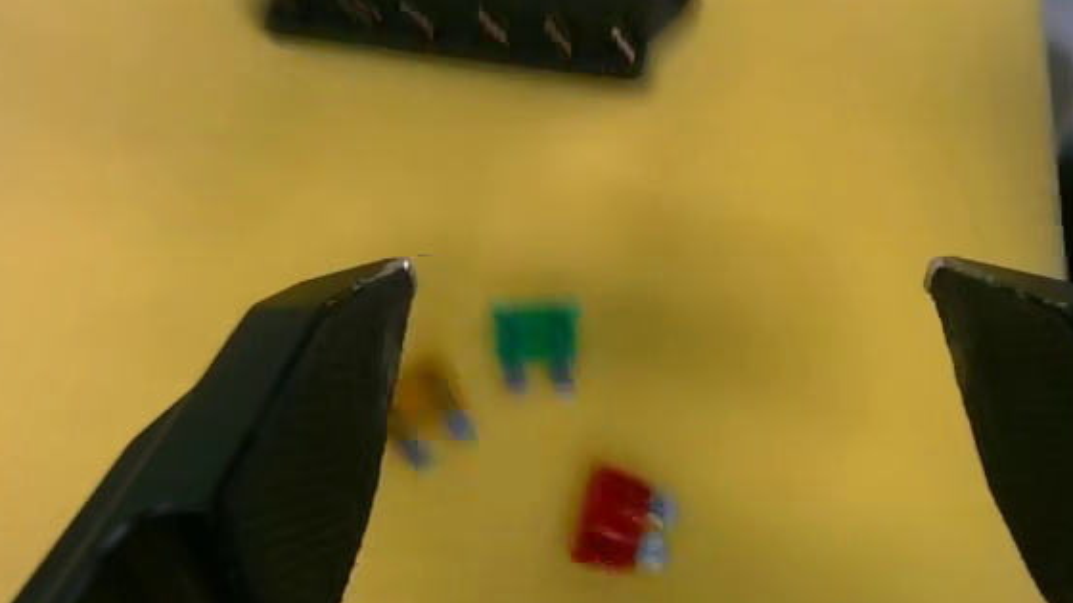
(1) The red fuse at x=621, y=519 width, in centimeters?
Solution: approx. 1.8 centimeters
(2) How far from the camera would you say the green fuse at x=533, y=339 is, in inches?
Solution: approx. 6.4 inches
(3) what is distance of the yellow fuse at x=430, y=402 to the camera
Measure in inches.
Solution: approx. 6.0 inches
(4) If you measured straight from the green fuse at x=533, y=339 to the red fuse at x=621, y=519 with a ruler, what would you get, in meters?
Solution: approx. 0.040 meters
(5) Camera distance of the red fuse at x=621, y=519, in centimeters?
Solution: approx. 14.6 centimeters
